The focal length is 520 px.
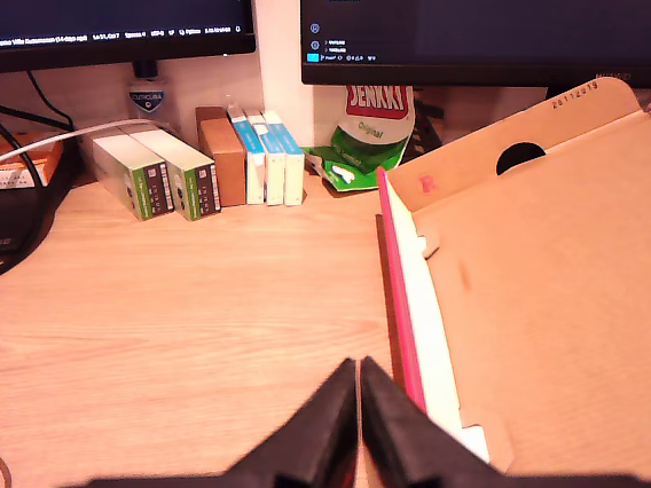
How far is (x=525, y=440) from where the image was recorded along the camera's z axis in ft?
0.732

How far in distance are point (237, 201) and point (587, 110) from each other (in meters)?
0.313

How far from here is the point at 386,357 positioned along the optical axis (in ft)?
1.040

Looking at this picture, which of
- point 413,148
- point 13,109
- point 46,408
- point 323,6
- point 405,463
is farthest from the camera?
point 413,148

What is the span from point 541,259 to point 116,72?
1.506 ft

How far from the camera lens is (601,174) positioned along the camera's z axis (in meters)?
0.361

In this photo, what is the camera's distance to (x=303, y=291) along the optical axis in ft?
1.249

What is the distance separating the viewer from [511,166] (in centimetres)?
43.8

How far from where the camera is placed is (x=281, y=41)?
561 mm

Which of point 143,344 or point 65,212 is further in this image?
point 65,212

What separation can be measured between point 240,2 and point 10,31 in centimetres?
19.0

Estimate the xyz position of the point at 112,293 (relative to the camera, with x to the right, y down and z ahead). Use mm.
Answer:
(-151, 36, 376)

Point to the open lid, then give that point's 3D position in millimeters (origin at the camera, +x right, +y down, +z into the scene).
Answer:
(562, 276), at (138, 19, 297)

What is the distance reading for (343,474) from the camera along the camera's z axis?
3.94 inches

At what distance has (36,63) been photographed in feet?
1.405

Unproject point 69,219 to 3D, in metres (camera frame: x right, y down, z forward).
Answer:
(-0.225, -0.021, 0.470)

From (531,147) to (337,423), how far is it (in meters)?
0.394

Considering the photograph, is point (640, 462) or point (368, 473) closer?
point (640, 462)
